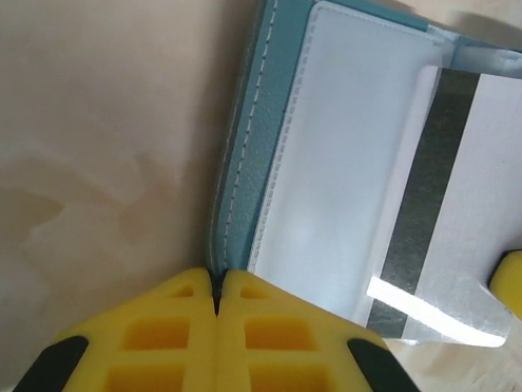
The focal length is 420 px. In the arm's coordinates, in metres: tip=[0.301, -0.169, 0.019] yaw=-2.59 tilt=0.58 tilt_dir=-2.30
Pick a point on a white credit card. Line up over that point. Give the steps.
White credit card: at (490, 170)
Where the gripper would land: (202, 277)
Gap right in the picture ≈ 0.088 m
Gap up in the picture ≈ 0.017 m
Picture right, in the arm's axes = (cos(yaw), sin(yaw)) = (cos(-2.59), sin(-2.59)) = (-0.852, -0.524)
Picture up, in the arm's axes = (-sin(yaw), cos(yaw)) = (0.524, -0.852)
Move = gap right × picture right + gap up × picture up = 0.088 × (-0.852, -0.524) + 0.017 × (0.524, -0.852) = (-0.066, -0.061) m
Goal = tip + move = (0.301, -0.169) + (-0.066, -0.061) = (0.235, -0.230) m
Distance to move = √((-0.066)² + (-0.061)²) = 0.090 m
Lined up already (within 0.02 m)? 0.090 ≥ 0.02, so no
